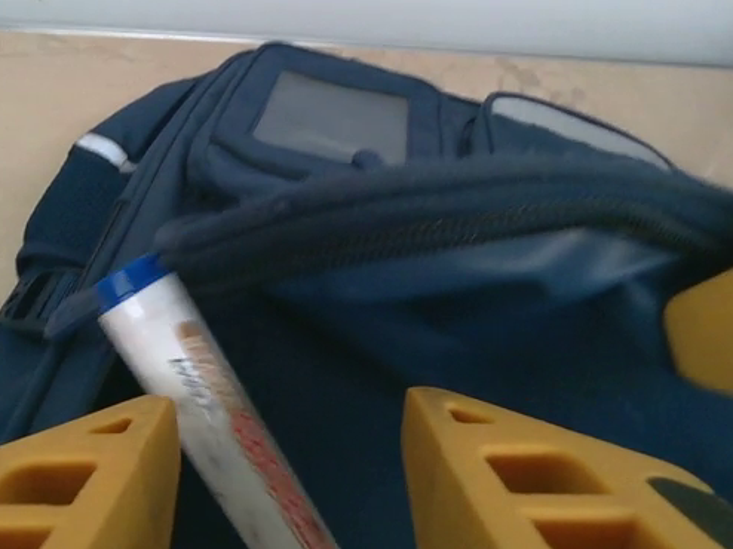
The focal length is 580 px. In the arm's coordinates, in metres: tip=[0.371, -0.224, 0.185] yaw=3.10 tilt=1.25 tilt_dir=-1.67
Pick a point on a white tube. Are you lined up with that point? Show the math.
White tube: pixel (204, 389)
Where the gripper would land if lowered vertically: (275, 446)
Error right in the image ≈ -0.013 m
Error up in the image ≈ 0.005 m
Image right, in the arm's axes = (cos(yaw), sin(yaw)) = (cos(3.10), sin(3.10)) = (-0.999, 0.042)
Image up, in the arm's axes = (-sin(yaw), cos(yaw)) = (-0.042, -0.999)
Move = error right · image right + error up · image up = -0.013 · (-0.999, 0.042) + 0.005 · (-0.042, -0.999) = (0.013, -0.006) m
Target = tip + move = (0.371, -0.224) + (0.013, -0.006) = (0.384, -0.230) m
Length of the move = √(0.013² + (-0.006)²) = 0.014 m
Lined up (within 0.02 m)? 0.014 < 0.02, so yes
